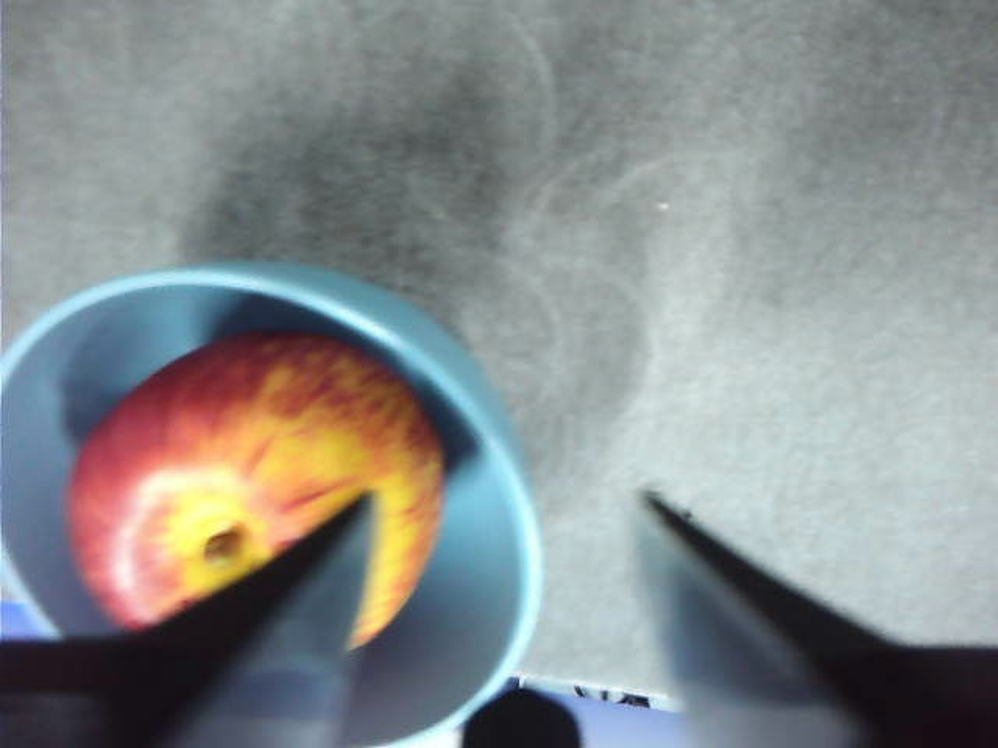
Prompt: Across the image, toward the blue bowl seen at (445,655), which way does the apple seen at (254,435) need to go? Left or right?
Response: right

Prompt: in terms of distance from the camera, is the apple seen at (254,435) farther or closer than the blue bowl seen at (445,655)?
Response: farther

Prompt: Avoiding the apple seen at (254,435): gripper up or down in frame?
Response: down

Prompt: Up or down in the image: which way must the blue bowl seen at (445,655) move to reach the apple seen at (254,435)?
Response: up

